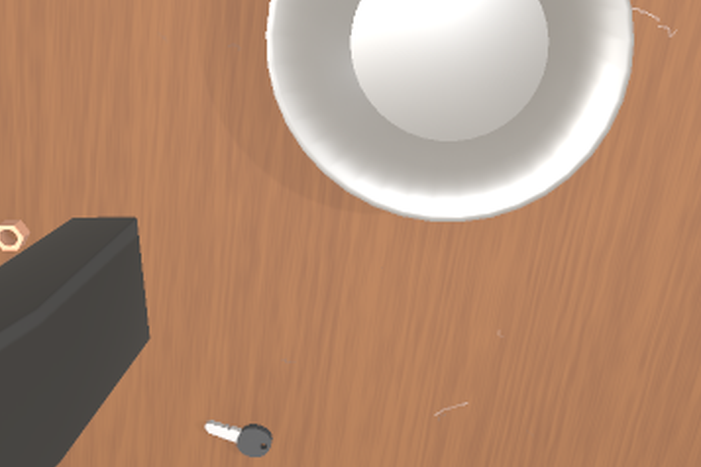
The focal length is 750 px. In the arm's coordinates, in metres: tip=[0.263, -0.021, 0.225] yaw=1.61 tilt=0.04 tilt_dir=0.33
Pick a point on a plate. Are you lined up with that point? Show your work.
Plate: pixel (450, 40)
Where the gripper would land: (457, 32)
Error right in the picture ~ -0.003 m
Error up in the picture ~ -0.003 m
Picture right, in the arm's axes = (cos(yaw), sin(yaw)) = (cos(1.61), sin(1.61)) = (-0.039, 0.999)
Picture up, in the arm's axes = (-sin(yaw), cos(yaw)) = (-0.999, -0.039)
Move = error right * picture right + error up * picture up = -0.003 * (-0.039, 0.999) + (-0.003) * (-0.999, -0.039) = (0.003, -0.003) m
Goal = tip + move = (0.263, -0.021) + (0.003, -0.003) = (0.266, -0.024) m
Distance to move = sqrt(0.003**2 + (-0.003)**2) = 0.004 m
Lined up (within 0.02 m)? 0.004 < 0.02, so yes
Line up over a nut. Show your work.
Nut: pixel (6, 238)
Where the gripper would land: (457, 32)
Error right in the picture ~ -0.219 m
Error up in the picture ~ -0.100 m
Picture right, in the arm's axes = (cos(yaw), sin(yaw)) = (cos(1.61), sin(1.61)) = (-0.039, 0.999)
Picture up, in the arm's axes = (-sin(yaw), cos(yaw)) = (-0.999, -0.039)
Move = error right * picture right + error up * picture up = -0.219 * (-0.039, 0.999) + (-0.100) * (-0.999, -0.039) = (0.108, -0.215) m
Goal = tip + move = (0.263, -0.021) + (0.108, -0.215) = (0.371, -0.236) m
Distance to move = sqrt(0.108**2 + (-0.215)**2) = 0.241 m
Lined up already (within 0.02 m)? 0.241 >= 0.02, so no
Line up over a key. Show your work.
Key: pixel (244, 436)
Where the gripper would land: (457, 32)
Error right in the picture ~ -0.112 m
Error up in the picture ~ -0.215 m
Picture right, in the arm's axes = (cos(yaw), sin(yaw)) = (cos(1.61), sin(1.61)) = (-0.039, 0.999)
Picture up, in the arm's axes = (-sin(yaw), cos(yaw)) = (-0.999, -0.039)
Move = error right * picture right + error up * picture up = -0.112 * (-0.039, 0.999) + (-0.215) * (-0.999, -0.039) = (0.219, -0.104) m
Goal = tip + move = (0.263, -0.021) + (0.219, -0.104) = (0.482, -0.125) m
Distance to move = sqrt(0.219**2 + (-0.104)**2) = 0.242 m
Lined up already (within 0.02 m)? 0.242 >= 0.02, so no
